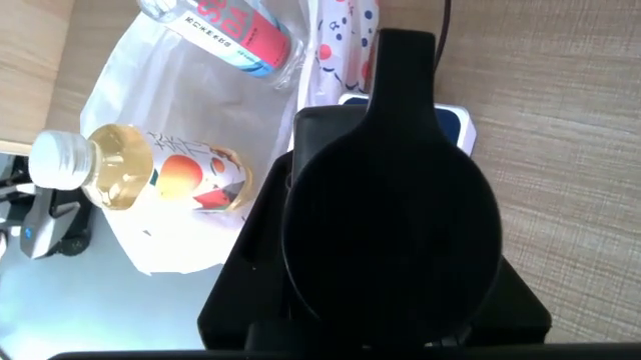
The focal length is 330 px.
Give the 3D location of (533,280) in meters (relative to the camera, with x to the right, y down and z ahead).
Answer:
(0.163, 0.079, 0.245)

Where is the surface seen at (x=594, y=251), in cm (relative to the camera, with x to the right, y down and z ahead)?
(19.6, 5.3, 22.9)

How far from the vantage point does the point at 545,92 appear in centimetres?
24.8

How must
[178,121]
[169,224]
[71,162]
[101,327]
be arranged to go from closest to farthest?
[71,162] < [169,224] < [178,121] < [101,327]

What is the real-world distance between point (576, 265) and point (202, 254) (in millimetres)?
307

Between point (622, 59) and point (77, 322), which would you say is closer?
point (622, 59)

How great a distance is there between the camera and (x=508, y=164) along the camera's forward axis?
0.257 metres

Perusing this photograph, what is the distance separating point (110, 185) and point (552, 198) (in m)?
0.330

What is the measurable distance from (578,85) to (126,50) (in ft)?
1.276

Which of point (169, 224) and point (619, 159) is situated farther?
point (169, 224)

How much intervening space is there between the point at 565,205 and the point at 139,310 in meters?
1.242

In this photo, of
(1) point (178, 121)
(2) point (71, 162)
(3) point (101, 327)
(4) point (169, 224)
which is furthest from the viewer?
(3) point (101, 327)

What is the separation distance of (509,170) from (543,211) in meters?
0.039

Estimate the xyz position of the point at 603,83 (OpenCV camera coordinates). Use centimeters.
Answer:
(20.5, -6.7, 23.2)

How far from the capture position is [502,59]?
10.35 inches

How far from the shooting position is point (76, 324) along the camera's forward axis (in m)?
1.253

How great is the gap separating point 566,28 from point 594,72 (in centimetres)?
4.0

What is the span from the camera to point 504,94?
0.261m

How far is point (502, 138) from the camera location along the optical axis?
26.0 cm

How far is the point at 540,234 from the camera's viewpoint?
0.245m

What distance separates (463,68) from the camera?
0.276 meters

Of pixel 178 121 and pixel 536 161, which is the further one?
pixel 178 121

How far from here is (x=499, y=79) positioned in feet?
0.863
